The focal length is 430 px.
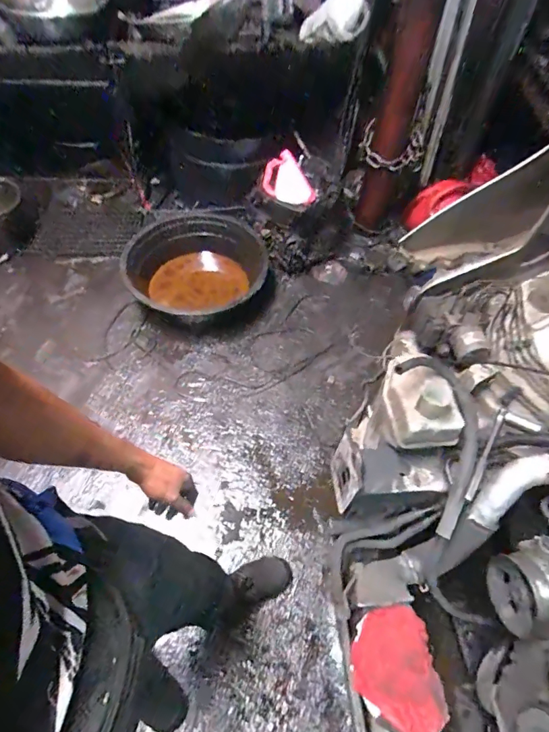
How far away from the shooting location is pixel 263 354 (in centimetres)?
173.5

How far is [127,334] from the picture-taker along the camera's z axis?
174.4cm

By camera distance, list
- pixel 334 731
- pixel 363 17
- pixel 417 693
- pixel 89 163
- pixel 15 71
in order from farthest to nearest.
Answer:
pixel 89 163 → pixel 15 71 → pixel 363 17 → pixel 334 731 → pixel 417 693

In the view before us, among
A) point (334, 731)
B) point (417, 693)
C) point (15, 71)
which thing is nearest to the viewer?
point (417, 693)

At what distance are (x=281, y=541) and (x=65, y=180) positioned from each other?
69.91 inches

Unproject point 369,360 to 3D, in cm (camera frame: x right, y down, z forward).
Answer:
(37.8, -2.3, 172.0)

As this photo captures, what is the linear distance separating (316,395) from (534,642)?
1030 millimetres

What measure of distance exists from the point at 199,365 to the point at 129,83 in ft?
3.549

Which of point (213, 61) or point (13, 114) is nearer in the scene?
point (213, 61)

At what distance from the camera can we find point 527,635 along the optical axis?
0.710m

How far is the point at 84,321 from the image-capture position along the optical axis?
5.854ft

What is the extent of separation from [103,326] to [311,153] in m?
1.066

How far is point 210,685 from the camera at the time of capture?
3.830ft

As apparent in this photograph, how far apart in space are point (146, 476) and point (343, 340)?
129.2 centimetres

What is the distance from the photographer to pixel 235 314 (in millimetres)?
1846

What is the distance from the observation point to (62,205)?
6.396 feet

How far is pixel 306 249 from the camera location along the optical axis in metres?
1.854

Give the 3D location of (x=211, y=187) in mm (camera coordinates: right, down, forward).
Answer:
(-272, -774, 1864)

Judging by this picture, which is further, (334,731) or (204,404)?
(204,404)

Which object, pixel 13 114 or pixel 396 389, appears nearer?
pixel 396 389

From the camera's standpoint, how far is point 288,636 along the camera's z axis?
1.231 meters

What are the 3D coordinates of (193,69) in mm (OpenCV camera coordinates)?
(-283, -1040, 1515)

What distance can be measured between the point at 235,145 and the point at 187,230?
0.445 meters
